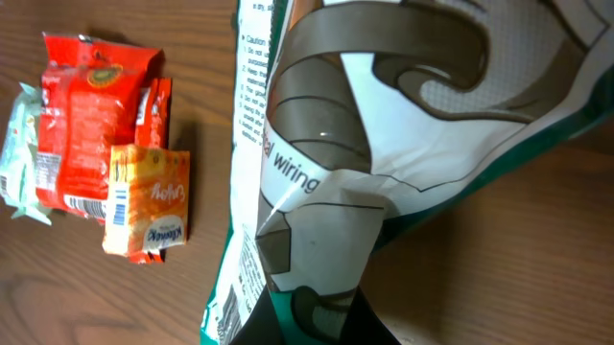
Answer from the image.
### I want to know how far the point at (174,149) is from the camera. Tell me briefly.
It's roughly 258 millimetres from the lens.

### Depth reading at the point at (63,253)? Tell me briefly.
311 millimetres from the camera.

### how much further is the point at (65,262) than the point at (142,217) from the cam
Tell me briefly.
By about 100 millimetres.

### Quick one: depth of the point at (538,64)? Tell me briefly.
Looks like 47 millimetres.

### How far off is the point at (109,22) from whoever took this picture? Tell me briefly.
It's 297 millimetres away.

